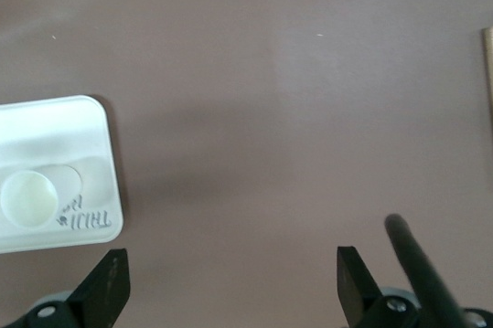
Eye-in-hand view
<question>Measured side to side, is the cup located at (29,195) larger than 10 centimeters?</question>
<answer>no</answer>
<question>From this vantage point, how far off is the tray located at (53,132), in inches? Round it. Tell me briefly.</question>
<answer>Relative to the camera, the tray located at (53,132) sits at a depth of 20 inches.</answer>
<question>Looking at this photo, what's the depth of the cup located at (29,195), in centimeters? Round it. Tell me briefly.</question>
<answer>The cup located at (29,195) lies at roughly 46 centimeters from the camera.</answer>
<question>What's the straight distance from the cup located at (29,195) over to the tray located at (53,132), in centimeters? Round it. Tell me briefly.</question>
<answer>The distance from the cup located at (29,195) to the tray located at (53,132) is 10 centimeters.</answer>
